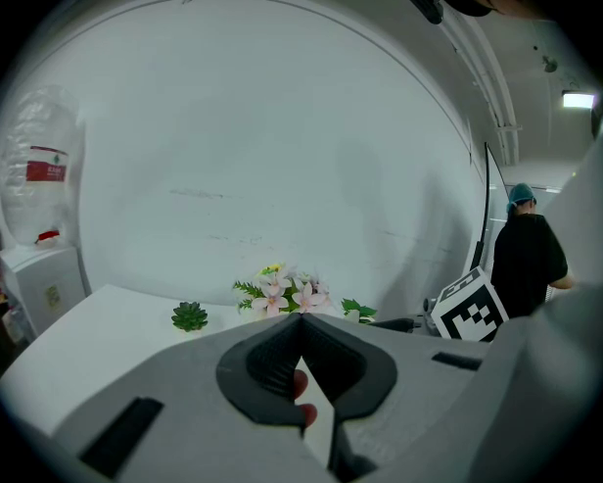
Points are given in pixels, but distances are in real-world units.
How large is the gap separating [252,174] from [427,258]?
41.36 inches

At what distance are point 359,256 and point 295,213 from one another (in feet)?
1.034

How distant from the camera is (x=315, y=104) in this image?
400mm

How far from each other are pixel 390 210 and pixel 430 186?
40.1cm

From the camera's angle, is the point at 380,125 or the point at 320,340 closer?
the point at 320,340

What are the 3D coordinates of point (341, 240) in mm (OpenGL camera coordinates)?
(144, 4, -528)

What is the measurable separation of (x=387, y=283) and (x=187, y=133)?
989 mm

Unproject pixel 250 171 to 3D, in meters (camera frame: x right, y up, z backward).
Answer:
(-0.147, 0.201, -0.389)

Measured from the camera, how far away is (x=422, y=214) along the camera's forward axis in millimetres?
670

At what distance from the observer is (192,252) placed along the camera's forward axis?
0.376m

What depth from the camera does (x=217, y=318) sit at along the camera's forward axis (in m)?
0.331

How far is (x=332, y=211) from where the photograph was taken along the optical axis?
1.619 feet

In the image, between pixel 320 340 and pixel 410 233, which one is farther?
pixel 410 233

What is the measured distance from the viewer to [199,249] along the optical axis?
38.2 cm

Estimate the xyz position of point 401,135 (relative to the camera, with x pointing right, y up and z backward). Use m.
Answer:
(0.476, 0.501, -0.535)

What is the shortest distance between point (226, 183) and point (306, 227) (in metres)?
0.277

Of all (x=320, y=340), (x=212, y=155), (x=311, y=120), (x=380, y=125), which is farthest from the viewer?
(x=380, y=125)

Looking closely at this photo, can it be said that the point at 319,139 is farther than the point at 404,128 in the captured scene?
No

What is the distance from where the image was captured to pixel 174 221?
345 millimetres

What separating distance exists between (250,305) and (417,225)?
84.7 centimetres

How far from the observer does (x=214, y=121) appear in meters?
0.324

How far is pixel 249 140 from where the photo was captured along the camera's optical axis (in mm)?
369

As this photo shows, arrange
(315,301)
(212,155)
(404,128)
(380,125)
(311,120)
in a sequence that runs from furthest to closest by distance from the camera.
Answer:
(404,128) > (380,125) > (311,120) > (212,155) > (315,301)
